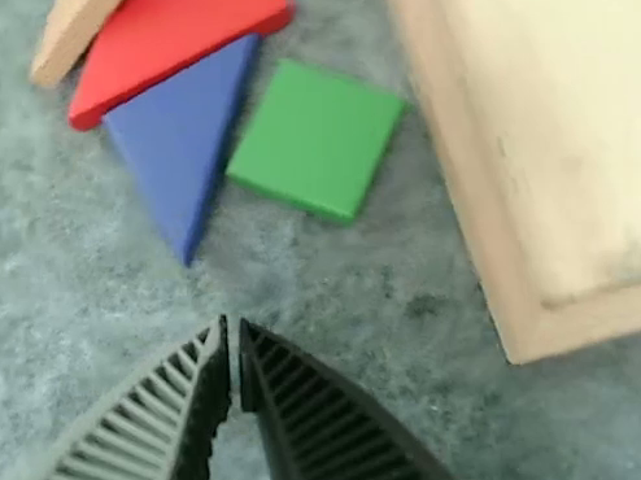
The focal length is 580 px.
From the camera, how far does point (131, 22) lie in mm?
158

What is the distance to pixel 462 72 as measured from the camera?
15.8 centimetres

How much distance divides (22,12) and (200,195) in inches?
3.28

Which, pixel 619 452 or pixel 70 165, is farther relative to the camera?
pixel 70 165

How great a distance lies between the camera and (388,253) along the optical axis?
148mm

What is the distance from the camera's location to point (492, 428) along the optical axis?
0.136m

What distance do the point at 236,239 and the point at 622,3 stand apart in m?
0.120

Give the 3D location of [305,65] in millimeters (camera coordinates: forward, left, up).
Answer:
(154, 4, 45)

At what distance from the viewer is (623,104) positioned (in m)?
0.155

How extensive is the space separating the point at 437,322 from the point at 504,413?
0.025m

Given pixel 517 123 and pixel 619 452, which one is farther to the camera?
pixel 517 123

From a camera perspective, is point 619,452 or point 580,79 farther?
point 580,79

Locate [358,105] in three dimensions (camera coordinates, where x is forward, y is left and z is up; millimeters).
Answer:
(149, -10, 34)

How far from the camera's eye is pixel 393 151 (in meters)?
0.156

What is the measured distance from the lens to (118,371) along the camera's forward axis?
0.463ft

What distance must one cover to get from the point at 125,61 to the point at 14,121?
0.037 meters

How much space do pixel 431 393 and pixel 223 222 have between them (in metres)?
0.067

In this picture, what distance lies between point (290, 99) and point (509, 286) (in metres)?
0.071

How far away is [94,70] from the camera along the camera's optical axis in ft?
0.505

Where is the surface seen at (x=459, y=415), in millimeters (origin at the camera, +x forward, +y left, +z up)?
(137, -32, -41)

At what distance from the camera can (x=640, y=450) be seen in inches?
5.24
